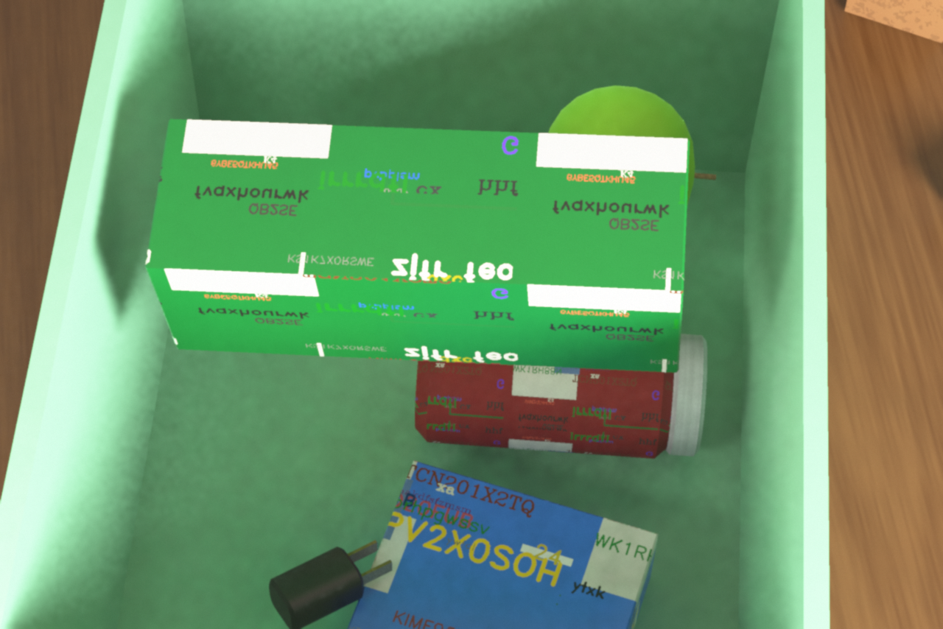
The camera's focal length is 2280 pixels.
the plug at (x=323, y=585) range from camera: 98.0cm
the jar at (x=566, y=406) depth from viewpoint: 104.3cm
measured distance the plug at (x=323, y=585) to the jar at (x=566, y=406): 14.4cm
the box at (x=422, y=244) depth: 89.6cm
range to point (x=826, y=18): 123.6cm
